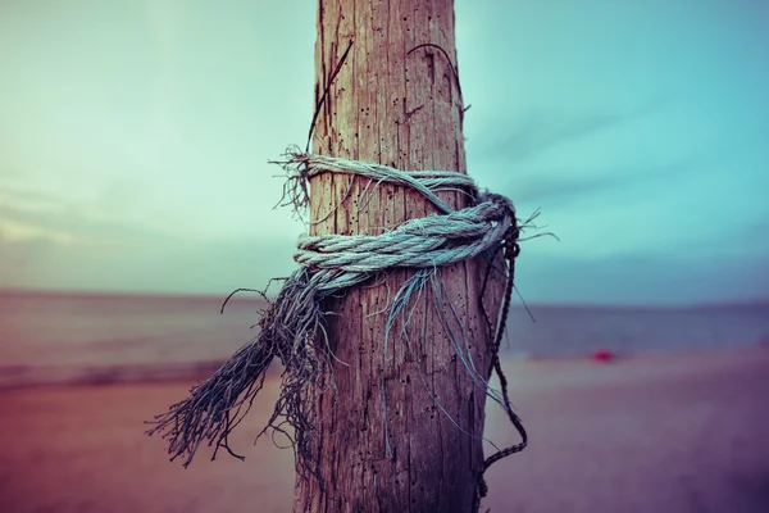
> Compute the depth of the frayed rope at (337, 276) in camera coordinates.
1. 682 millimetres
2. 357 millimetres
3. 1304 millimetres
2
